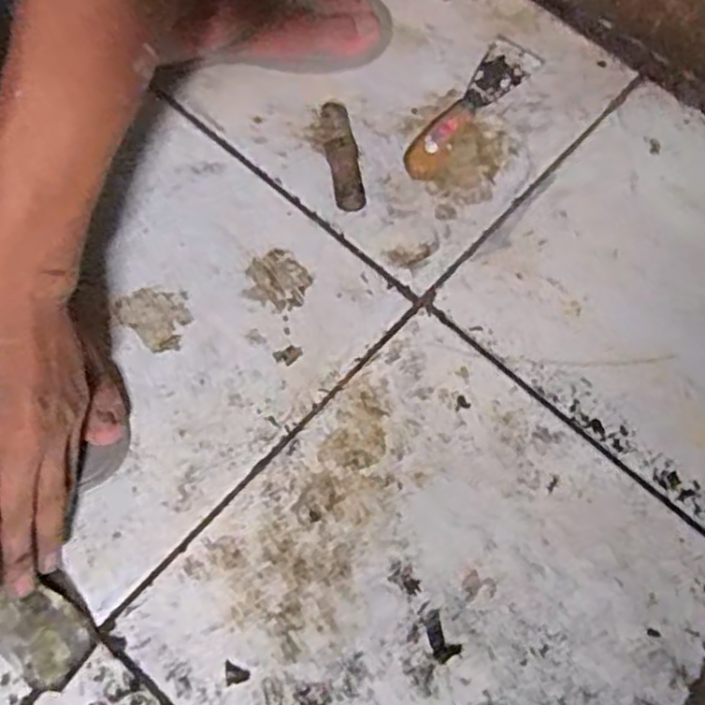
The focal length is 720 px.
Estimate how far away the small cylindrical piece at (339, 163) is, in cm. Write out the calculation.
Opposite edges: (328, 101), (355, 212)
Physical span ≈ 9.0 cm
Apparent span = √((355 − 328)² + (212 − 101)²) = 114 px
Depth = focal length × physical span / apparent span = 720 × 9.0 / 114 = 56.8 cm
